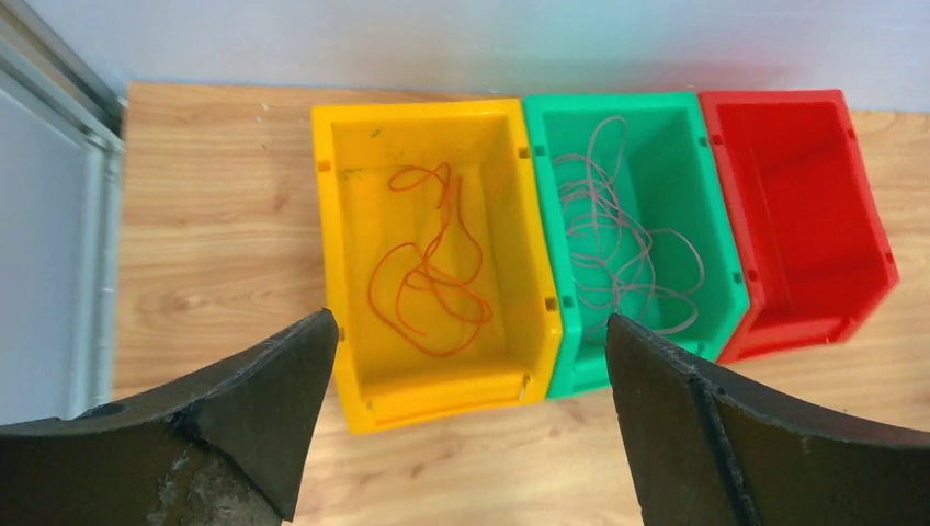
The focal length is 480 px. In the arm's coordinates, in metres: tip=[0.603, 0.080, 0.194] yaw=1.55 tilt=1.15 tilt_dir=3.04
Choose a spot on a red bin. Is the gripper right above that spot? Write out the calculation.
Red bin: at (808, 232)
Where the gripper would land: (424, 357)
Error right in the picture ≈ 0.287 m
Error up in the picture ≈ 0.097 m
Picture right, in the arm's axes = (cos(yaw), sin(yaw)) = (cos(1.55), sin(1.55)) = (0.021, 1.000)
Picture up, in the arm's axes = (-sin(yaw), cos(yaw)) = (-1.000, 0.021)
Move = error right × picture right + error up × picture up = 0.287 × (0.021, 1.000) + 0.097 × (-1.000, 0.021) = (-0.091, 0.289) m
New position = tip + move = (0.603, 0.080) + (-0.091, 0.289) = (0.512, 0.369) m
Length of the move = √((-0.091)² + 0.289²) = 0.303 m
Lined up (within 0.02 m)? 0.303 ≥ 0.02, so no
